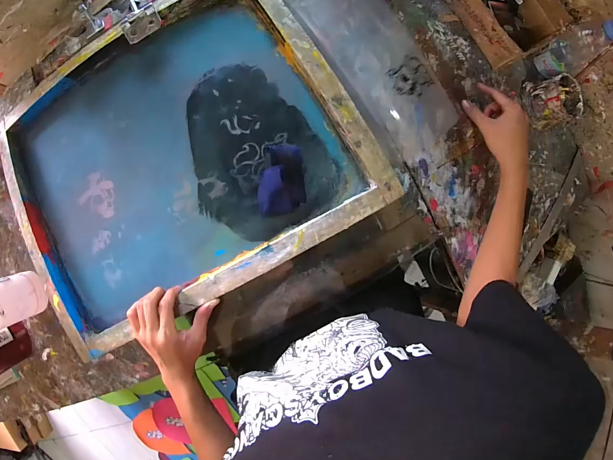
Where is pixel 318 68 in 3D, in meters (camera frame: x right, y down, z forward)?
(0.018, -0.216, 0.406)

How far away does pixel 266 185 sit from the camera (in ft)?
1.417

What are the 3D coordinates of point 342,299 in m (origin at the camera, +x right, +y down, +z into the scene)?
(0.057, 0.110, 0.514)

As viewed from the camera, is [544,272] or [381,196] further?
[544,272]

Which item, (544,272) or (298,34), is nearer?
(298,34)

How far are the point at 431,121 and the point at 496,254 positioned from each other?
24.0 cm

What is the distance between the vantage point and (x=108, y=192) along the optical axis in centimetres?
43.6

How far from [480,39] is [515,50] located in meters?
0.079

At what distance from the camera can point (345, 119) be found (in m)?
0.411

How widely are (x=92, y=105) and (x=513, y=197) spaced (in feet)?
2.148

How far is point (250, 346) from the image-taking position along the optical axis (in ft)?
1.788

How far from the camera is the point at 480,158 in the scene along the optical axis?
0.500 m

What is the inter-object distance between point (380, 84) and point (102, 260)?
51.9 cm

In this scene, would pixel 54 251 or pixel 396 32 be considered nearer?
pixel 54 251

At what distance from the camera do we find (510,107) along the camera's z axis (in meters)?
0.394

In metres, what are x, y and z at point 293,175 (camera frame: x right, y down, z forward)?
(-0.017, -0.072, 0.431)

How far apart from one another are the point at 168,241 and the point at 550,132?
0.707 metres

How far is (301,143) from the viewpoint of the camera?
1.470ft

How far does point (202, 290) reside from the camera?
0.417 meters

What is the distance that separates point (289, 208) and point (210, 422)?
1.106ft

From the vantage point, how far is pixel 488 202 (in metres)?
0.506
